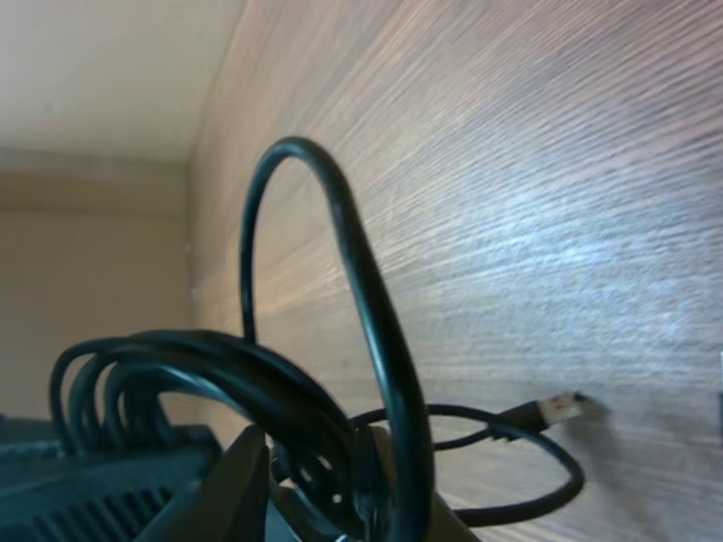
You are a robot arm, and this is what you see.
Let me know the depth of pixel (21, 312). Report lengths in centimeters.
around 81.1 cm
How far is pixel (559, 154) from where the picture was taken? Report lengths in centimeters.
around 19.8 cm
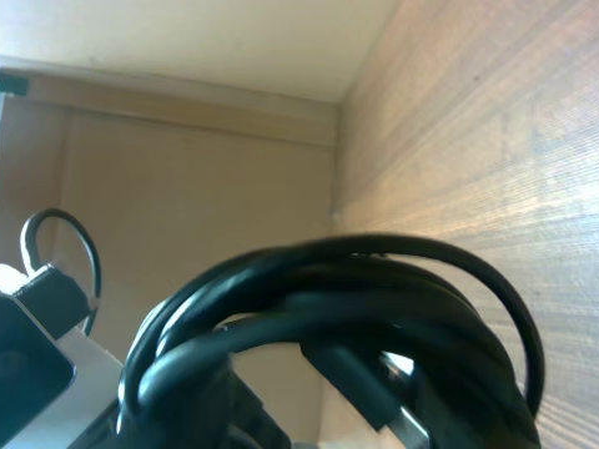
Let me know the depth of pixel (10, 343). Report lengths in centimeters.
around 12.5 cm
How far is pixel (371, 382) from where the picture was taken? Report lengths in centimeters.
around 9.2 cm
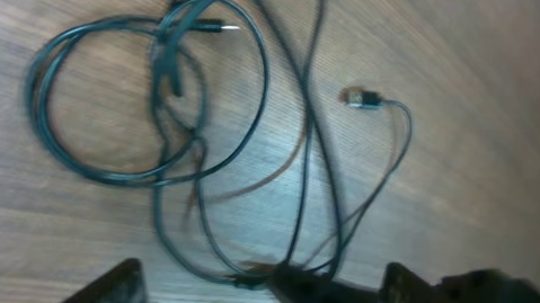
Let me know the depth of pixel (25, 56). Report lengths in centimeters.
around 17.4 cm
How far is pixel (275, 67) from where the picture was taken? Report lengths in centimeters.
around 25.3 cm
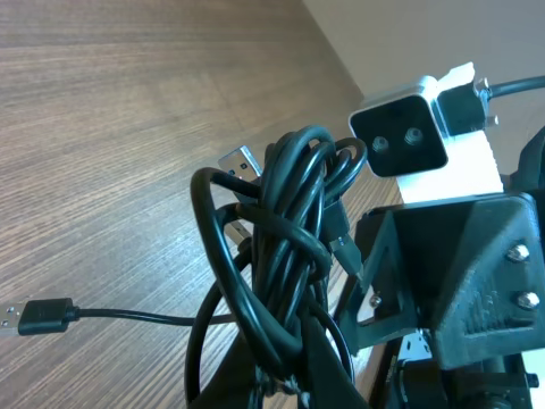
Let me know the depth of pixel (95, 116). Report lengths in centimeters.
around 33.8 cm
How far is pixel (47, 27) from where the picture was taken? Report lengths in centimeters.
around 34.1 cm
